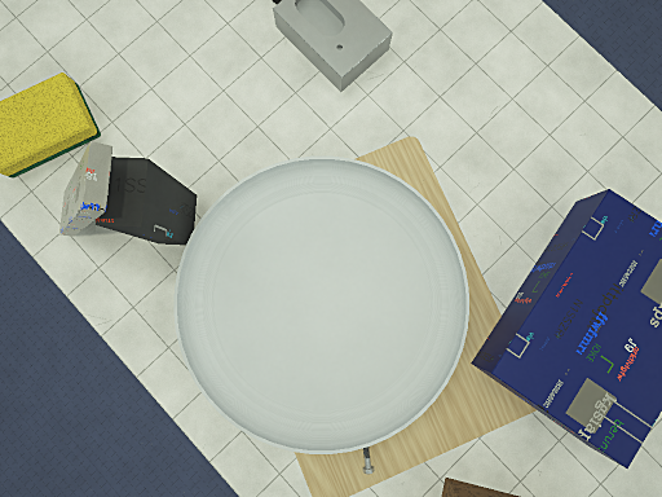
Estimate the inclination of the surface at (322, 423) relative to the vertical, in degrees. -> 66
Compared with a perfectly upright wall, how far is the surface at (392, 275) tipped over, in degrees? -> 90
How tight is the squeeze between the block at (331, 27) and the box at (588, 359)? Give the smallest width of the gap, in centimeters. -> 24.6
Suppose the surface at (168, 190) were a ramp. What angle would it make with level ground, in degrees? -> 90
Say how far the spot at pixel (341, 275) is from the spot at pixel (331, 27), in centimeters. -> 24.8
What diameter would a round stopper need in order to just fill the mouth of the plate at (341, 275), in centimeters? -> 26.3
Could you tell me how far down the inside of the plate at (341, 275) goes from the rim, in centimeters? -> 2.4
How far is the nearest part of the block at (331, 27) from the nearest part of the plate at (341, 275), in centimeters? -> 7.8
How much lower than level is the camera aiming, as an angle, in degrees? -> 84
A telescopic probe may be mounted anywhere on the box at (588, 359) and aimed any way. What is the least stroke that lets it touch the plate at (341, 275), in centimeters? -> 2.1
